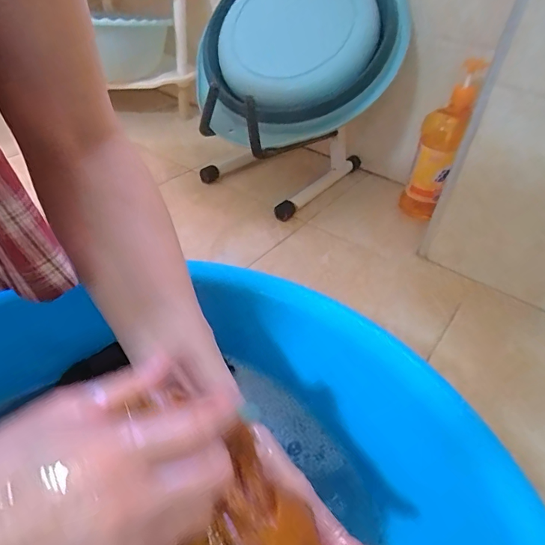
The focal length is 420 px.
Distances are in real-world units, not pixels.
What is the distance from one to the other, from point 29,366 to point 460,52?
774mm

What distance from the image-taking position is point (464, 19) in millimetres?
704

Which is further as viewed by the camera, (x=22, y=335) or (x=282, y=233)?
(x=282, y=233)

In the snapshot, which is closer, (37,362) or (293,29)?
(37,362)

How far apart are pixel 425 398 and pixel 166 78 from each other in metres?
1.00

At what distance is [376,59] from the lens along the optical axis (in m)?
0.67

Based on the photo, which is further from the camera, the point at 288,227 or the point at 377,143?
the point at 377,143

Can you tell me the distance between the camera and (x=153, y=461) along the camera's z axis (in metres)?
0.18

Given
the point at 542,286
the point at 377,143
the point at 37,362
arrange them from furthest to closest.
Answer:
the point at 377,143 → the point at 542,286 → the point at 37,362

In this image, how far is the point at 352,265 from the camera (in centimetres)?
69.9

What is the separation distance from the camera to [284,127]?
0.70 m

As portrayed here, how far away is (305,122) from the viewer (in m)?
0.70

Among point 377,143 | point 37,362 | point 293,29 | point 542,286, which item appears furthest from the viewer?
point 377,143

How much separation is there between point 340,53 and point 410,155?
9.06 inches

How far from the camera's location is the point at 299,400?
1.306 feet

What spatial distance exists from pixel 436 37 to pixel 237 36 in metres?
0.36

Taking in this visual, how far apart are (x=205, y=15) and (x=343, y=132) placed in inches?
18.09

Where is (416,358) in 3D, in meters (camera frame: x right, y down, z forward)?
(0.112, 0.067, 0.323)

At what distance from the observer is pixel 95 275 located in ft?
0.89

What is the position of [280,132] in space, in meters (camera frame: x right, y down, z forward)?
(0.013, -0.232, 0.692)

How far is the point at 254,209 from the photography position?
817 mm

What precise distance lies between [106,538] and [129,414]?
0.169 ft

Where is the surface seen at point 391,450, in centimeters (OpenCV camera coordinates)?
(9.6, 14.4, 33.7)
